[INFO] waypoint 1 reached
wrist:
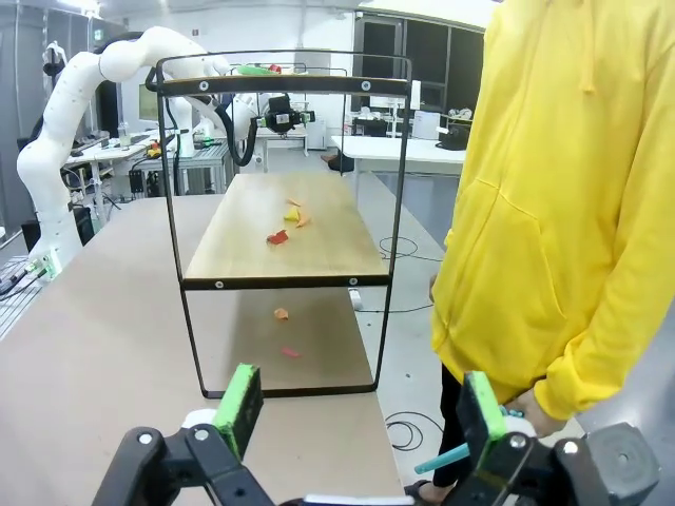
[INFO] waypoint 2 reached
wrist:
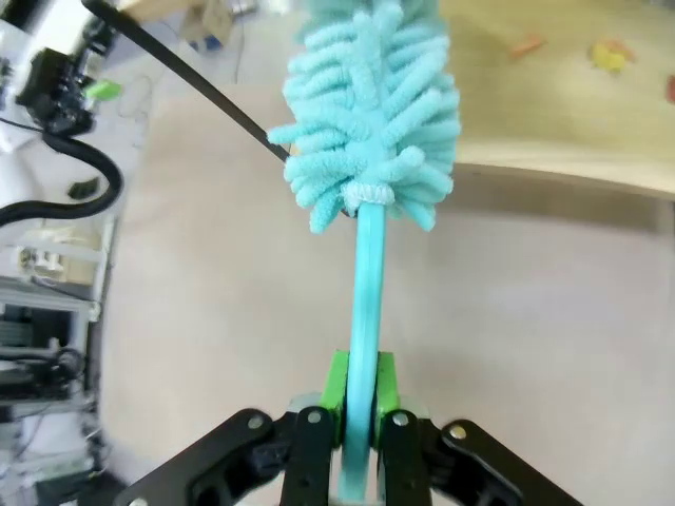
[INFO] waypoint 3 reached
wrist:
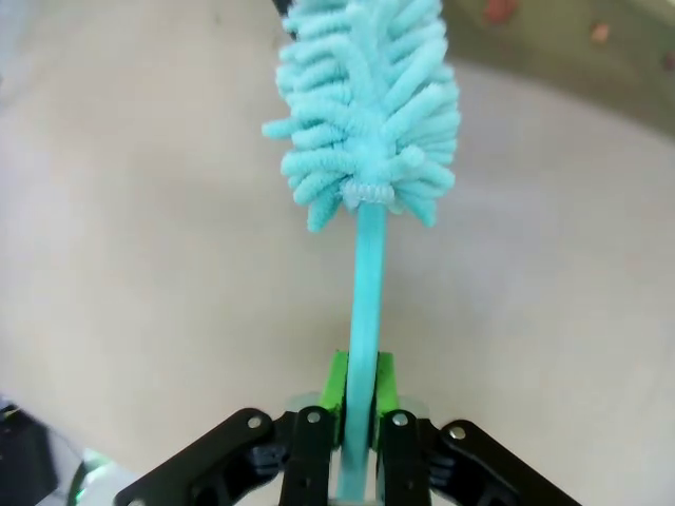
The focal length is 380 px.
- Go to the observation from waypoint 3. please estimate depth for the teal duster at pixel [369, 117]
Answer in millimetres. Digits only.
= 109
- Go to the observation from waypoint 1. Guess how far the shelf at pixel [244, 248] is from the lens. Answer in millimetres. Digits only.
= 411
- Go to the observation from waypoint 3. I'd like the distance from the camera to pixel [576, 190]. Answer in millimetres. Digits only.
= 222
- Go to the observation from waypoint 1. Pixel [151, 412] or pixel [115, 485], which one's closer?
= pixel [115, 485]
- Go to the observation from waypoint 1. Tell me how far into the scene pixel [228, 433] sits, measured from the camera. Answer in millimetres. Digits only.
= 101
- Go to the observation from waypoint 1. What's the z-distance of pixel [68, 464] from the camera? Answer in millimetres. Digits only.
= 325
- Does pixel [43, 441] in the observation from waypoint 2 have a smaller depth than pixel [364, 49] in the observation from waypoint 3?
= no
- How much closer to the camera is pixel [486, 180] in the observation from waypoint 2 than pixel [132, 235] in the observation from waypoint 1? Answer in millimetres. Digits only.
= 601
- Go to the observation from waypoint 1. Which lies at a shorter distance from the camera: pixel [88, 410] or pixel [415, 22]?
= pixel [88, 410]
